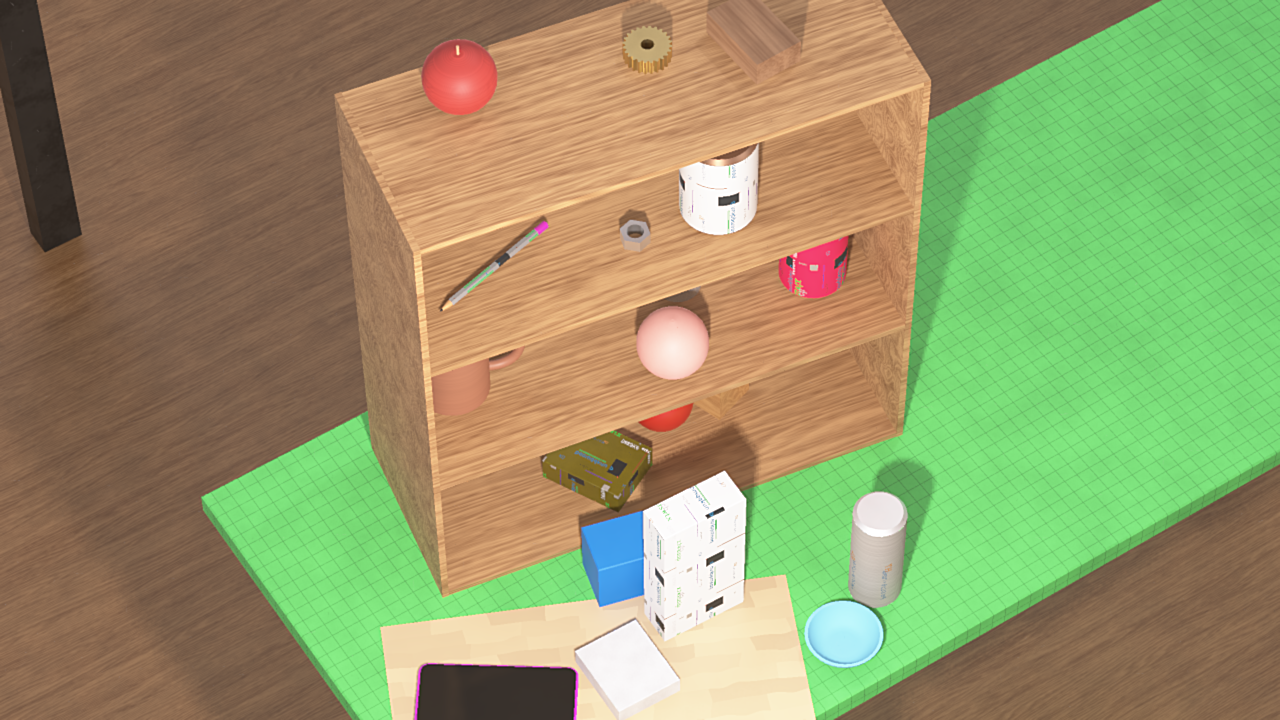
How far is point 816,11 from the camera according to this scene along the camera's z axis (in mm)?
3610

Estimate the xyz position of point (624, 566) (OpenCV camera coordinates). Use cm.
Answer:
(-1.5, 20.3, 382.9)

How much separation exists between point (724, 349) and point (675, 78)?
0.369m

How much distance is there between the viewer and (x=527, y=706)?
3795 millimetres

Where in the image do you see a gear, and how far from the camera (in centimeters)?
(647, 50), 356.2 centimeters

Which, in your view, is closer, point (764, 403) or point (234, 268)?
point (764, 403)

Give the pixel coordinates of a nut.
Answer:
(634, 229)

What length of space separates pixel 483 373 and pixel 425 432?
0.379ft

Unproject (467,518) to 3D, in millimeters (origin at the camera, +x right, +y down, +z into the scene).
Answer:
(-174, 160, 3933)

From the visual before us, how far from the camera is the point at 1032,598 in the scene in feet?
12.774

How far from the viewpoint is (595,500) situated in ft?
12.930

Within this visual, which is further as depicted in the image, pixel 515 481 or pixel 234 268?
pixel 234 268

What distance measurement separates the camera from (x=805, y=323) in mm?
3850

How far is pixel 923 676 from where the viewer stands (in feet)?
16.046

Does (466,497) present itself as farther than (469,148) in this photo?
Yes

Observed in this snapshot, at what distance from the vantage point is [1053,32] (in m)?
5.536

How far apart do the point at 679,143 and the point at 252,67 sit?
2.086 metres

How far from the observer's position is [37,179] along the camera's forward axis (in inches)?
204.19

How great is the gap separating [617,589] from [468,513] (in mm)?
185
